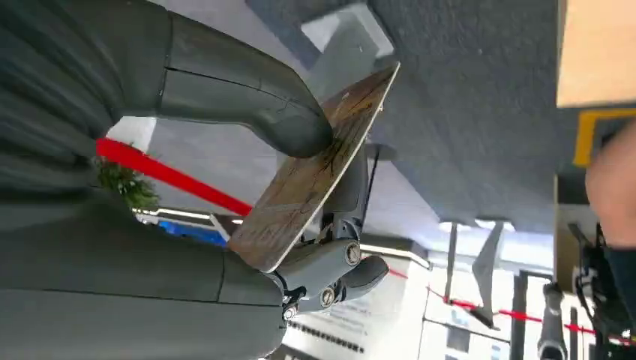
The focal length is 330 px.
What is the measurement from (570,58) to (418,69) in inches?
52.80

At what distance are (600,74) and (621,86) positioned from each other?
0.032 metres

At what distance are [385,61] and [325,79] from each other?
0.510 m

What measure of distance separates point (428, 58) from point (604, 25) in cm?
130.5

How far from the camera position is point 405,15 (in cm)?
131.2

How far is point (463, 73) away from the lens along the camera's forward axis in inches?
60.63

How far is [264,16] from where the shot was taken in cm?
150.3

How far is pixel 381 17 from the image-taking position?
4.430ft

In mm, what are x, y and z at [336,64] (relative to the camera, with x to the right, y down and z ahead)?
(69, -456, 1259)

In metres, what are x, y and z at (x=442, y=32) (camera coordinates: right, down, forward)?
(0.517, -0.627, 1.349)

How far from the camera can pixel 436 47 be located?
4.695 ft

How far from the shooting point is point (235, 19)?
1571 mm

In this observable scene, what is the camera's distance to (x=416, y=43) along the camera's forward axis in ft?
4.722

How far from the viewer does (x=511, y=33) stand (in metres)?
1.268

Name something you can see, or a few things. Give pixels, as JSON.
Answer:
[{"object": "wood-patterned card", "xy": [315, 172]}]
